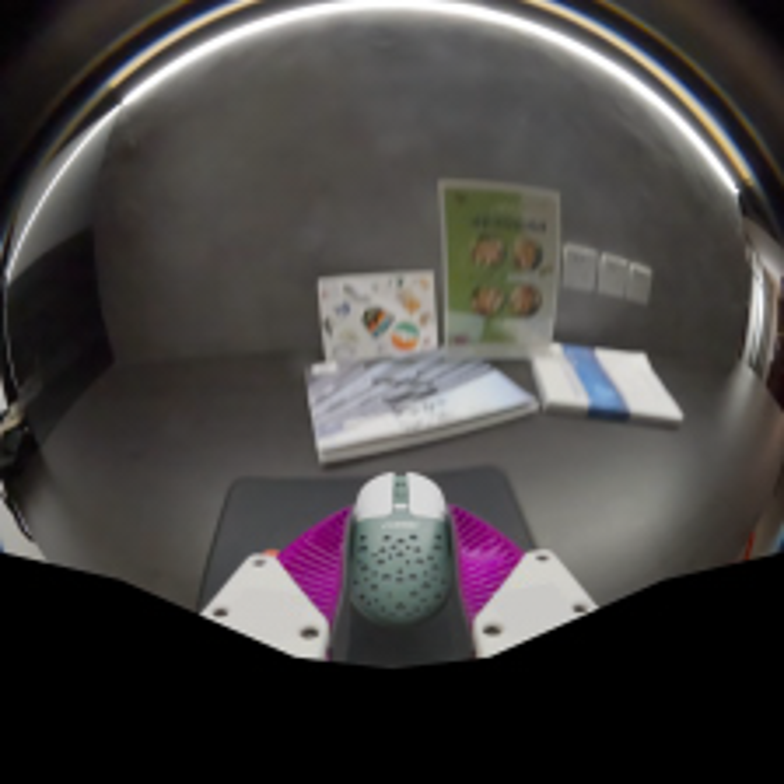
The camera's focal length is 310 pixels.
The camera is 0.24 m above the table.
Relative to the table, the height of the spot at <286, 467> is 0.00 m.
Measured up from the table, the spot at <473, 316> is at 0.09 m.
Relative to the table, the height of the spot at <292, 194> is 0.32 m.
